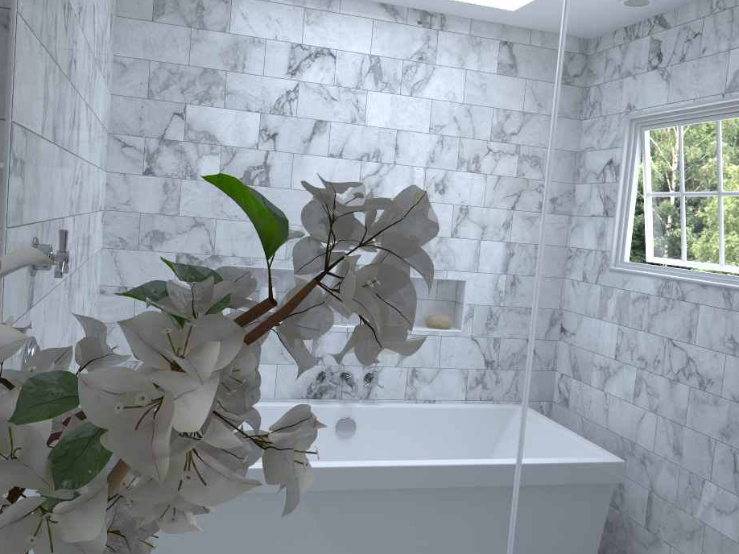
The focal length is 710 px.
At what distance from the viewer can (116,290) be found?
516 cm

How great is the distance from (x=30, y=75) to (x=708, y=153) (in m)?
4.30

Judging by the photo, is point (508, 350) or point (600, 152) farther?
point (600, 152)

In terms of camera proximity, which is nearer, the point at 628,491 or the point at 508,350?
the point at 628,491

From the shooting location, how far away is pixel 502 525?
3.76 m

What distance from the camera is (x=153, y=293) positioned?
43cm

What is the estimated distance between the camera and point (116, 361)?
1.76 ft

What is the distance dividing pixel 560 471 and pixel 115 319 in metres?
3.18

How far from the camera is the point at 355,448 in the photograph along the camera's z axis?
464cm

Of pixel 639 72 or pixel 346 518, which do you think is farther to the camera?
pixel 639 72

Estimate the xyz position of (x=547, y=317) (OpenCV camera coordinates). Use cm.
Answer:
(126, 29, 506)

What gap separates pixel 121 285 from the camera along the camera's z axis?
5169mm

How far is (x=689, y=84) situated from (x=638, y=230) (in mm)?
7469

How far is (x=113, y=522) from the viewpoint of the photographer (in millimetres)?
526

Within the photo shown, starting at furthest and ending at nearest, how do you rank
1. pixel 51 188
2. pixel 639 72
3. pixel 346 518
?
pixel 639 72 → pixel 51 188 → pixel 346 518

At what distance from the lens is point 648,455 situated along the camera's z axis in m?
4.02

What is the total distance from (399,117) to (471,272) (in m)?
1.39

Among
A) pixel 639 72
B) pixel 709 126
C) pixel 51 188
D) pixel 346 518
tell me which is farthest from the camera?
pixel 639 72

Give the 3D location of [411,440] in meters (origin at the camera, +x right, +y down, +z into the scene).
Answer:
(0.27, 1.06, 4.65)

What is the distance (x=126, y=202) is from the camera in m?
5.36

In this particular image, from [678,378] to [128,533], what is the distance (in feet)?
13.6

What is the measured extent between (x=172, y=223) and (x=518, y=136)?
2731 mm

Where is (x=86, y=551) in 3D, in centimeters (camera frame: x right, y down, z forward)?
(-15, 15, 38)
